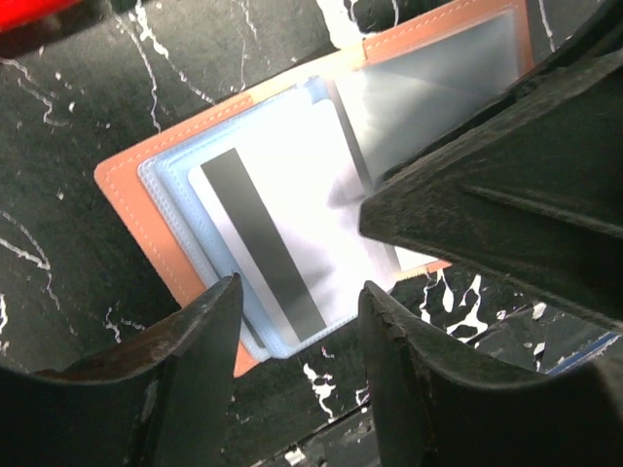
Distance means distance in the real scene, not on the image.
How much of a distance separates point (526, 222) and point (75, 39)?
13.9cm

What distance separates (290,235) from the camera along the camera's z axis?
0.164 metres

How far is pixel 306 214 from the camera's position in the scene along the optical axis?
16.3 cm

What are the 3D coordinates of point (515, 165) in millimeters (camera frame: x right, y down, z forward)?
(51, -17, 106)

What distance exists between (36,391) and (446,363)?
0.208ft

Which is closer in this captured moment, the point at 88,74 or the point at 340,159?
the point at 88,74

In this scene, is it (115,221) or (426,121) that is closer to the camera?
(115,221)

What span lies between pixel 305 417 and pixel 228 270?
3.97 inches

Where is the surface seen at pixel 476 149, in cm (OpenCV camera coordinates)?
(4.2, -2.2, 10.9)

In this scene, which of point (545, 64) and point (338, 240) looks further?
point (338, 240)

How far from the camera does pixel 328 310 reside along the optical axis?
0.597 ft

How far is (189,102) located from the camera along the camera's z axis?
14.1cm

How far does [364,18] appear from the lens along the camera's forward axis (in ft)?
0.498

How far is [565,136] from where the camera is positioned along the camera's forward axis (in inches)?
3.89

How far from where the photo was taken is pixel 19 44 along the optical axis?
4.69 inches

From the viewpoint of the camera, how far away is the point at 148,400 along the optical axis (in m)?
0.061

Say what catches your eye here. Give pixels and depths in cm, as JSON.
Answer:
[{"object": "credit card", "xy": [288, 224], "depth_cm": 16.2}]

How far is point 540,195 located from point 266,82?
9.4 cm
